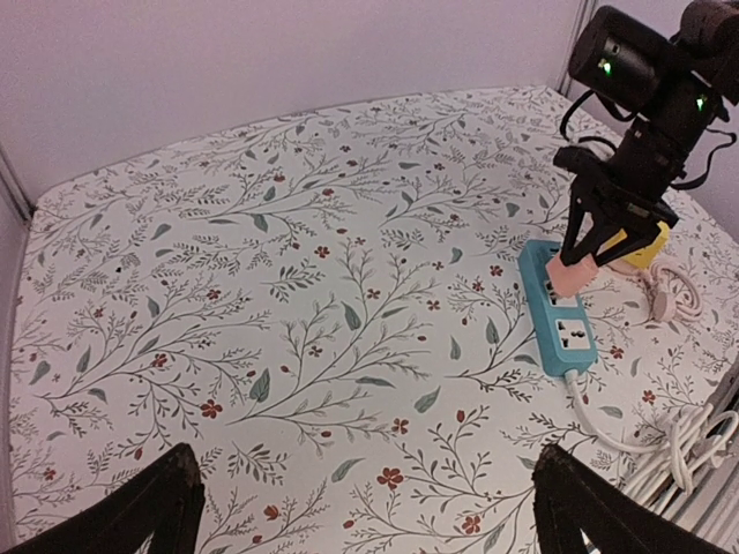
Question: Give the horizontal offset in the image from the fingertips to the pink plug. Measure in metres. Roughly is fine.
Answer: 0.19 m to the right

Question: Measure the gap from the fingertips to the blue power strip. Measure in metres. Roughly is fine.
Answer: 0.32 m

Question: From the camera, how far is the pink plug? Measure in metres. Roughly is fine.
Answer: 0.34 m

